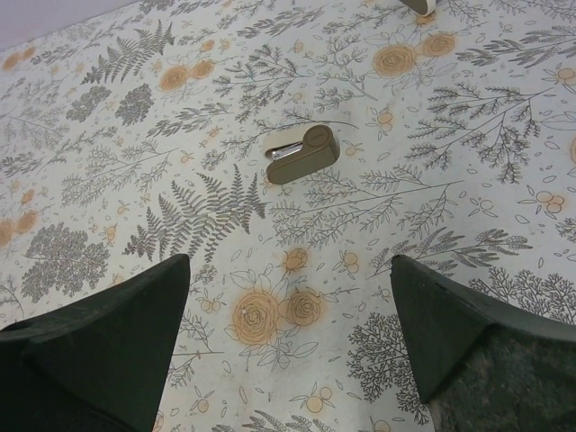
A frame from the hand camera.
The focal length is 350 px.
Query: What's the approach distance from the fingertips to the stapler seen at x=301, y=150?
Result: roughly 15.1 centimetres
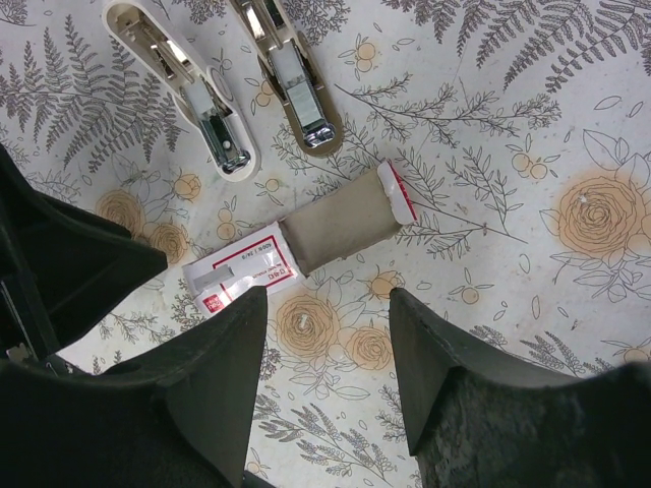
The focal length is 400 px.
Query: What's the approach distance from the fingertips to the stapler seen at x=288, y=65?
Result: roughly 13.2 centimetres
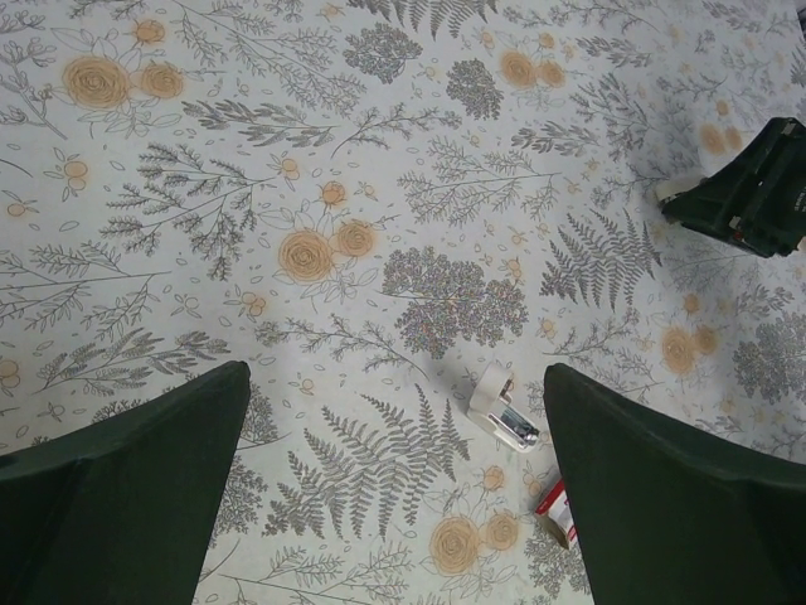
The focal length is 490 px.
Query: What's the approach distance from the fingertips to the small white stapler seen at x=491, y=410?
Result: roughly 9.0 centimetres
